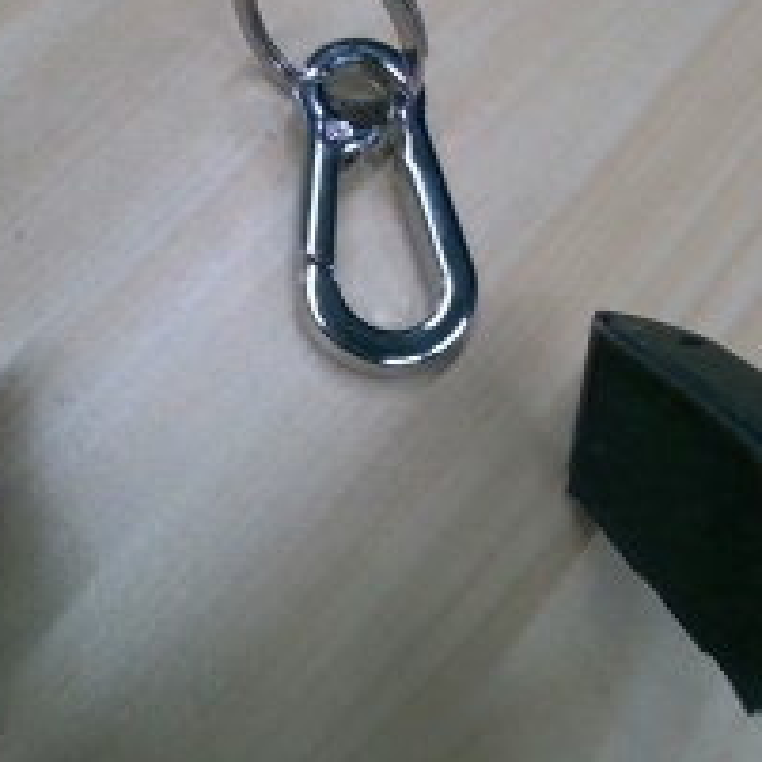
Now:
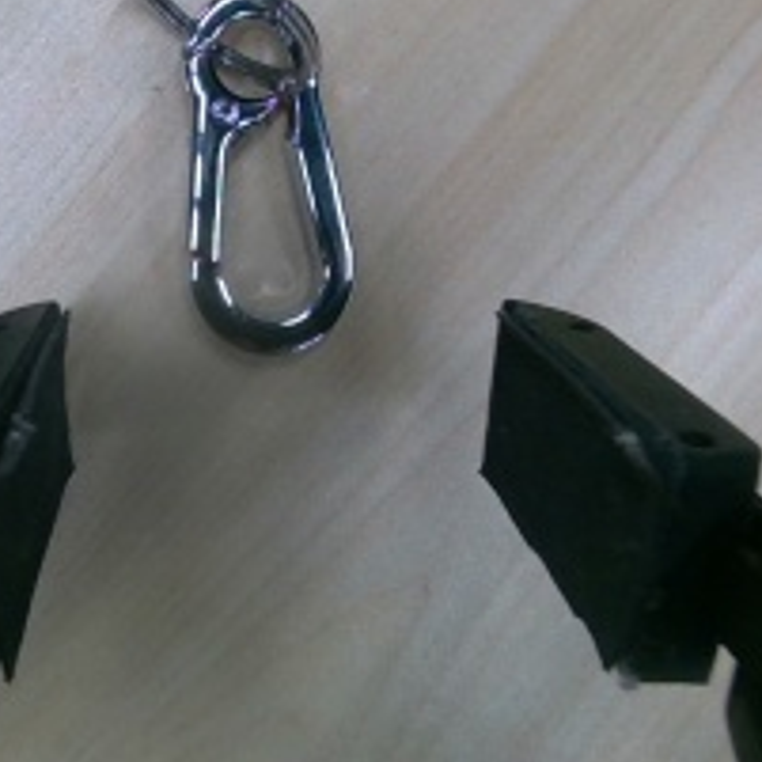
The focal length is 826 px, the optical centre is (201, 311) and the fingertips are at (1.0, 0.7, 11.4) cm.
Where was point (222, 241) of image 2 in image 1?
[336, 256]
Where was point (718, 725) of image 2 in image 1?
out of view
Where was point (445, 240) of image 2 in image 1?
[568, 277]
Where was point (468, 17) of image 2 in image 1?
[562, 86]
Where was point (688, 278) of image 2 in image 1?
out of view
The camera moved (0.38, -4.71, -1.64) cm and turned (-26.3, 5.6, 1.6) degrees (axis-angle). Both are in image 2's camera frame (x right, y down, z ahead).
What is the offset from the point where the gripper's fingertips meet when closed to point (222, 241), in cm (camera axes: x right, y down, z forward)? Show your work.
Match in image 1: (336, 256)
Lens distortion: small
Corrected for the turn = (336, 256) rotated by (26.3, -5.6, -1.6) degrees = (259, -168)
Parallax in y = -168 - 241 = -409 px
Pixels from centre = -168 - 311 = -479 px
Depth = (focal length * move down - pixels from centre * move ahead) / parallax = (826 * (-4.71) - (-479) * (-1.64)) / (-409) = (-3890.46 - 785.56) / (-409) = -4676.02 / (-409) = 11.4 cm
Right of the camera = (x - centre x) * depth / focal length = (222 - 201) * 11.4 / 826 = 0.3 cm
Down from the camera = (y - centre y) * depth / focal length = (241 - 311) * 11.4 / 826 = -1.0 cm
Offset = (right, down, depth) - fingertips = (0.3, -1.0, 11.4) - (1.0, 0.7, 11.4) = (-0.7, -1.7, 0.0) cm
Between the fingers? maybe
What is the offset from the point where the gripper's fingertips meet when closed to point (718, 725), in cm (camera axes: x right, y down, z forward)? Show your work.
Match in image 1: out of view, so can't triangulate
Depth by eye: about 13.2 cm
Right of the camera: about 8.4 cm
Down from the camera: about 6.7 cm
Offset = (right, down, depth) - fingertips = (8.4, 6.7, 13.2) - (1.0, 0.7, 11.4) = (7.4, 6.0, 1.8) cm
Between the fingers? no
